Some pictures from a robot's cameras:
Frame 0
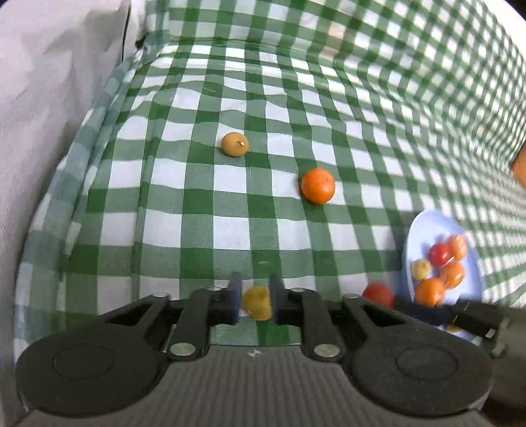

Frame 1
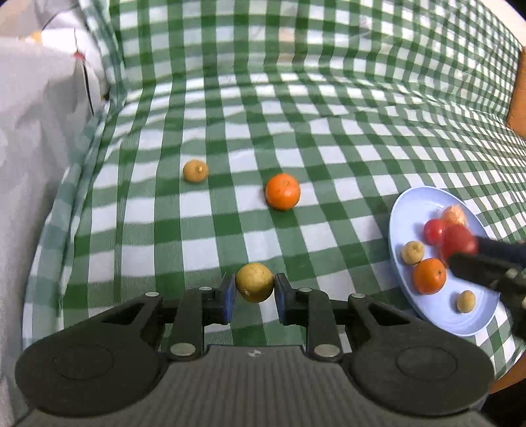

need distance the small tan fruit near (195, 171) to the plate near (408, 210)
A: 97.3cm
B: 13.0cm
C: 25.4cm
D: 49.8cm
C: 25.4cm
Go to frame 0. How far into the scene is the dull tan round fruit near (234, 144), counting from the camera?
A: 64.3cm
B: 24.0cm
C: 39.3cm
B: 24.0cm
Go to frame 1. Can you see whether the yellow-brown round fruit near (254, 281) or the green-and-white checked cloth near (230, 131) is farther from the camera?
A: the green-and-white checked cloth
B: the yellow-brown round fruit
A: the green-and-white checked cloth
